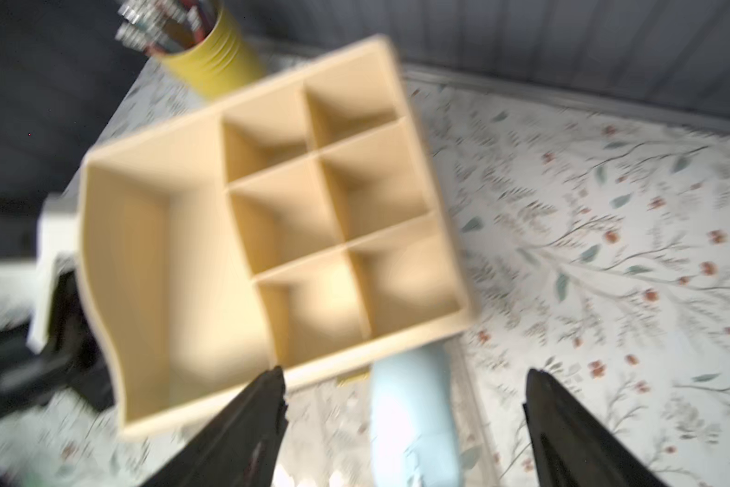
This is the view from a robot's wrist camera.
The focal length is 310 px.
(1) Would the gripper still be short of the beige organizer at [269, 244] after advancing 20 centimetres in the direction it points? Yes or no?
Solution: No
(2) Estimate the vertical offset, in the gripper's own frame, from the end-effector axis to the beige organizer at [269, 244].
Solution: Down by 2.1 centimetres
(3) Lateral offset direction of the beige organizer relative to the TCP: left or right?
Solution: Left
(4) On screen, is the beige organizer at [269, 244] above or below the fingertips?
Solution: Above
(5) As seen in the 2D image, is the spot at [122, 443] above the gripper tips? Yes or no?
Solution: No
